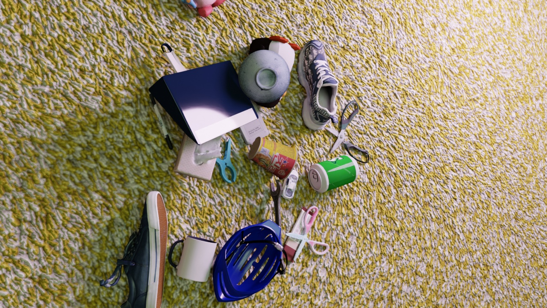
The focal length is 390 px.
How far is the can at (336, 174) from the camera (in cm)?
117.7
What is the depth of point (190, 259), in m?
0.957
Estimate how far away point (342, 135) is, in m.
1.251
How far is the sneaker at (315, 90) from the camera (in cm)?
115.0
